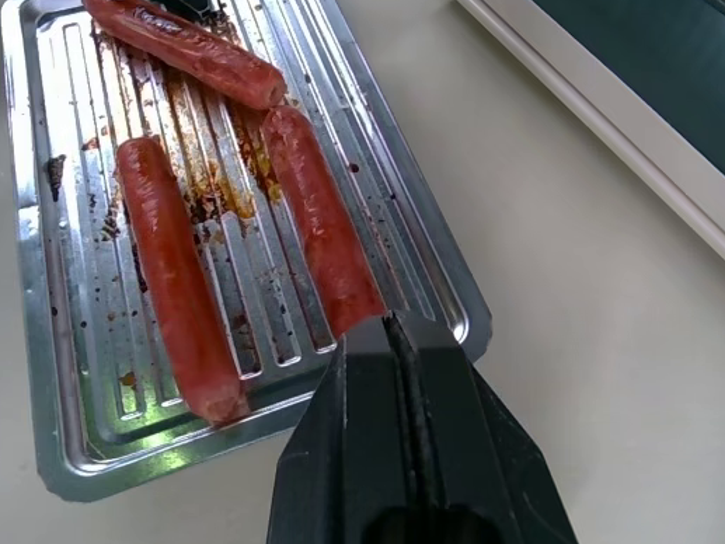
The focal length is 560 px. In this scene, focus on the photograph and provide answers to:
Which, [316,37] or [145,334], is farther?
[316,37]

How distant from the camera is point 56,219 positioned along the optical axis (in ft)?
0.67

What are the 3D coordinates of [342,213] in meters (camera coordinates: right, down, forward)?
(-0.007, -0.020, 0.196)

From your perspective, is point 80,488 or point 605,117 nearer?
point 80,488

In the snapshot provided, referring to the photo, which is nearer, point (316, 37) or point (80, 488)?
point (80, 488)

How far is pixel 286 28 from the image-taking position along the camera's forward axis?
10.29 inches

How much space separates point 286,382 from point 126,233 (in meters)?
0.08

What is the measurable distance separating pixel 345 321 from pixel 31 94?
167 mm

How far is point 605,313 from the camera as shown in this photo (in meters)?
0.21

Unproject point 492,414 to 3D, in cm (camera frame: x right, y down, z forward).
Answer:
(1.7, 1.8, 7.0)

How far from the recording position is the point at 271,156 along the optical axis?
215 millimetres

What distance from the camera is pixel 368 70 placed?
0.24 m

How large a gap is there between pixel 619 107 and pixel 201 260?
17.2 centimetres

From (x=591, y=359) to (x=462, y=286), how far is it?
5.7cm

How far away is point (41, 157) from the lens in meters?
0.22

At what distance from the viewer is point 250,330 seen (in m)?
0.19

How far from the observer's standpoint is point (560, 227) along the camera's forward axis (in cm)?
23.2

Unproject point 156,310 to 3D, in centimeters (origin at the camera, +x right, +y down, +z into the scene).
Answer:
(-6.4, 1.2, 17.3)

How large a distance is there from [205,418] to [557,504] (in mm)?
126

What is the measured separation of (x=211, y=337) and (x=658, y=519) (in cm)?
15.2

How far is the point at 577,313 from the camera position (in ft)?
0.70
